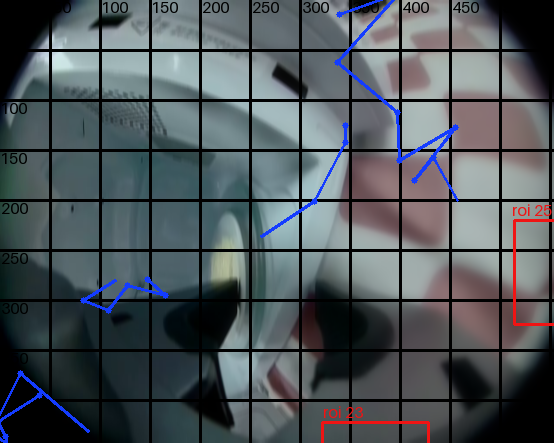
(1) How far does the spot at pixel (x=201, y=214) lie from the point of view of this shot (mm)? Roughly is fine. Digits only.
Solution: 264
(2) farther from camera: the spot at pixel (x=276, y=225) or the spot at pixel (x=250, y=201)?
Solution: spot at pixel (x=250, y=201)
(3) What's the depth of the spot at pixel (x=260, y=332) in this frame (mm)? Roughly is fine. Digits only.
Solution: 91
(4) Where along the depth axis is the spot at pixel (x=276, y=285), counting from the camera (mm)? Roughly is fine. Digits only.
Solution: 92
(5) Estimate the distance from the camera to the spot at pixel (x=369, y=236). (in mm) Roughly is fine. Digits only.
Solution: 87
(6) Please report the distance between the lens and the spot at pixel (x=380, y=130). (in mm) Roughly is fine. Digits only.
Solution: 85
